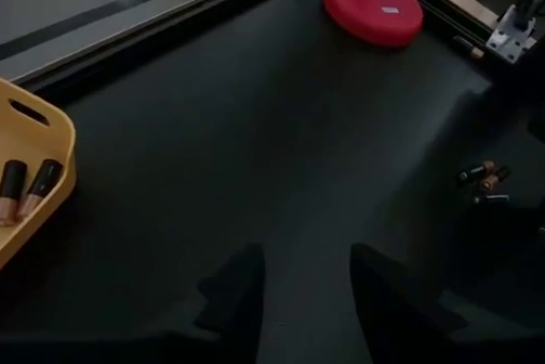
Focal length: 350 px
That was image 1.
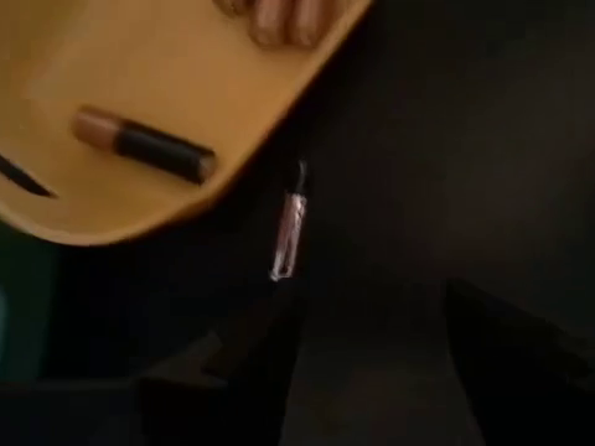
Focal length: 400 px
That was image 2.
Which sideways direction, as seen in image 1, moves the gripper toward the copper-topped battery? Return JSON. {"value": "left"}
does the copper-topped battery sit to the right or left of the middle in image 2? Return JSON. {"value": "left"}
